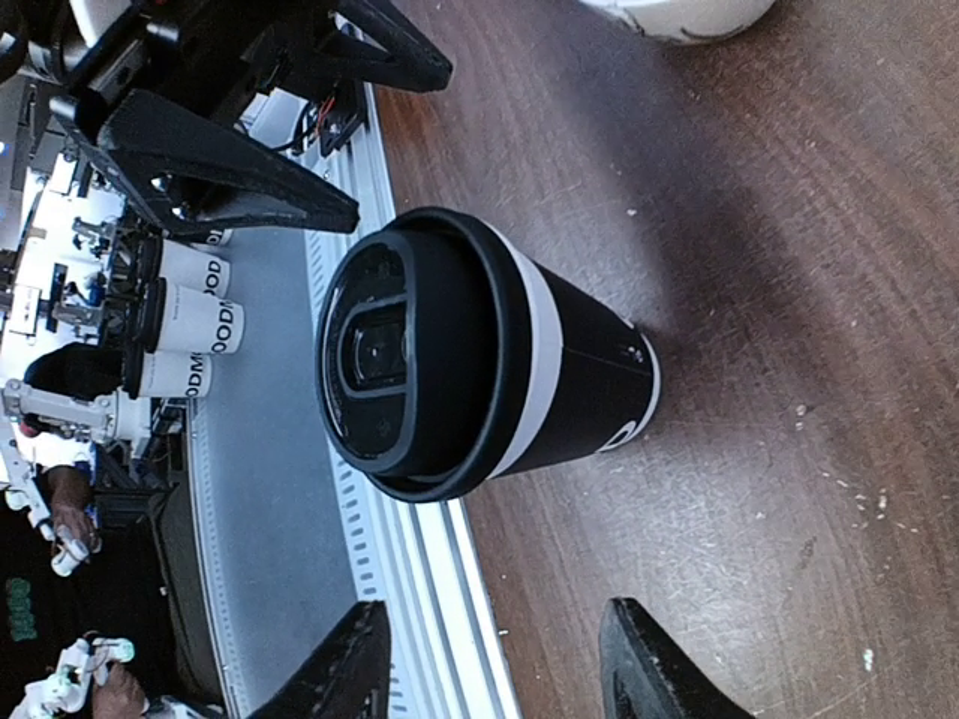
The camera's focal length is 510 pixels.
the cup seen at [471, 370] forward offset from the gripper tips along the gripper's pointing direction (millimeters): 49
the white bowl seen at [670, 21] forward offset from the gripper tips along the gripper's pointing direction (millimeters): 152
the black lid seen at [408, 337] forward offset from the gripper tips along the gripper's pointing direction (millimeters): 47
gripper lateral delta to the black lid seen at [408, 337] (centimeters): 2 to the left
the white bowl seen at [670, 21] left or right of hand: right
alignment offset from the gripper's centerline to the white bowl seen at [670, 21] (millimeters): 75 to the right, 147 up
